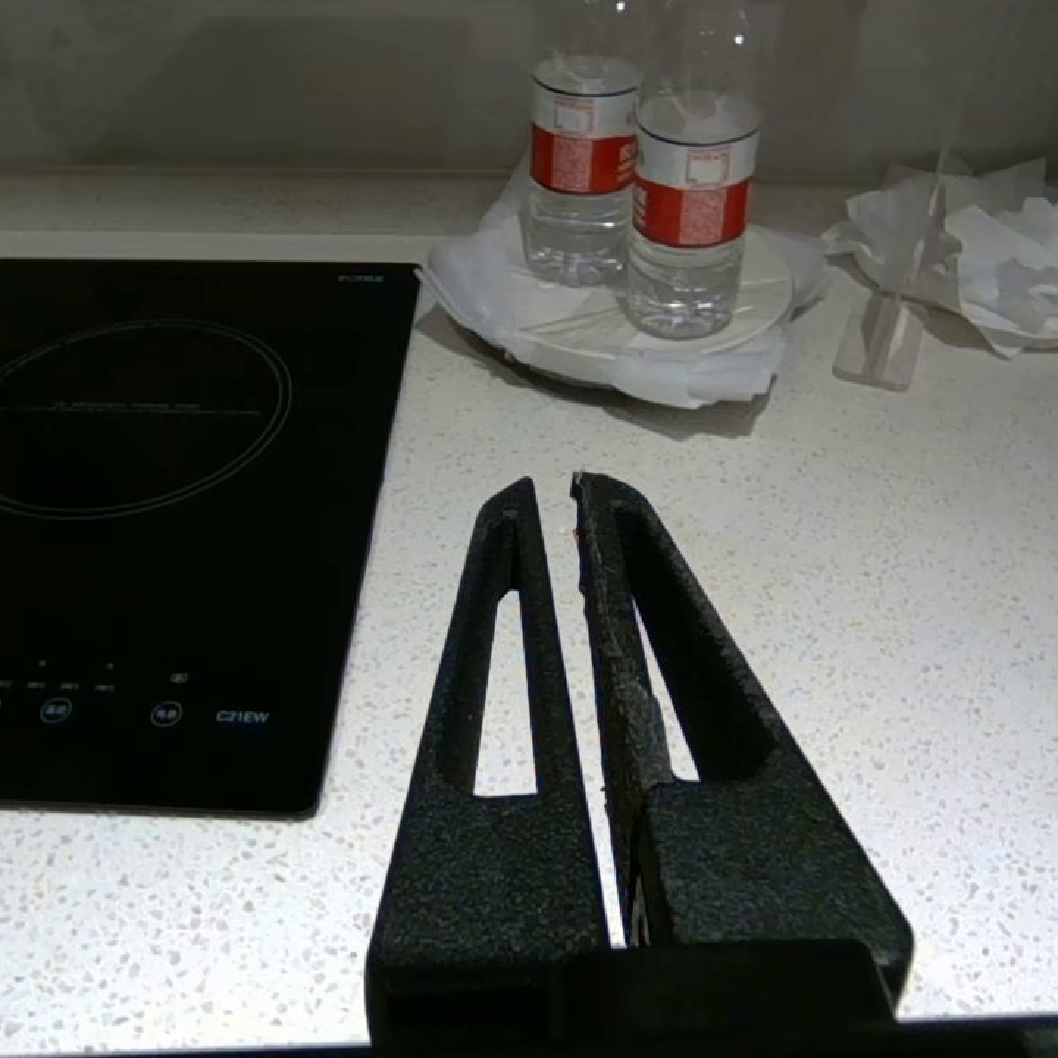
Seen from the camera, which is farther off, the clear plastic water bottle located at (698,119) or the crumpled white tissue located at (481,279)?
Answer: The crumpled white tissue.
